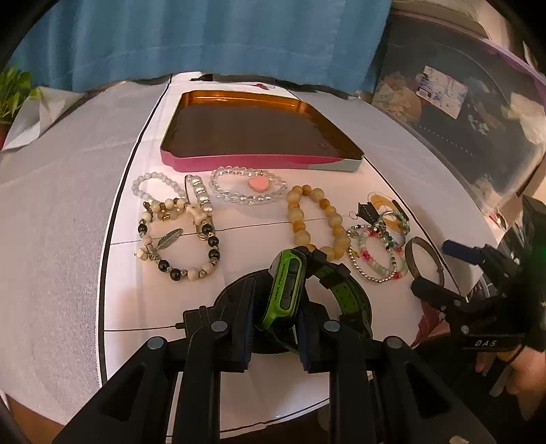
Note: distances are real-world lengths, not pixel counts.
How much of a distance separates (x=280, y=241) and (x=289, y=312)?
0.249 feet

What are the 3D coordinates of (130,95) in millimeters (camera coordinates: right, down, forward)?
(-341, -329, 342)

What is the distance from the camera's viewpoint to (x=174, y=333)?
10.3 centimetres

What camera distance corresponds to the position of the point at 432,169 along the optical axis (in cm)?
35.9

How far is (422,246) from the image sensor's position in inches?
7.57

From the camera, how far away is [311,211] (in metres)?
0.188

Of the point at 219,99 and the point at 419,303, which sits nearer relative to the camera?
the point at 419,303

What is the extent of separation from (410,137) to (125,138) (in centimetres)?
65.6

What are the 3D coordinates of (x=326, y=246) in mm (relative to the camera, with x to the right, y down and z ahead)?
(45, 12, 166)

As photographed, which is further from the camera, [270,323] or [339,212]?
[339,212]

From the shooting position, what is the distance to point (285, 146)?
257 millimetres

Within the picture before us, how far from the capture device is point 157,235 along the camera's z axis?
0.464 ft

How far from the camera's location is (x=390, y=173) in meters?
0.284

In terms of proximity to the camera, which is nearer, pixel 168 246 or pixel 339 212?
pixel 168 246

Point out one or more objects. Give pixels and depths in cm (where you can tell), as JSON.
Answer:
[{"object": "pink heart", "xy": [260, 182], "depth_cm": 19.5}, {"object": "feather charm", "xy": [169, 238], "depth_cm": 14.1}, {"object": "green-and-black watch", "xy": [287, 287], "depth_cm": 9.7}, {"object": "amber bead bracelet", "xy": [316, 222]}, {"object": "white mat", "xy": [130, 294], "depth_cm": 11.0}, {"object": "clear-bead bracelet", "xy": [155, 186]}]

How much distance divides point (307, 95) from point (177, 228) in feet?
1.790

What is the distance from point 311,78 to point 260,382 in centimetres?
63.6

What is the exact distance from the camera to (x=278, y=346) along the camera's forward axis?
4.26 inches
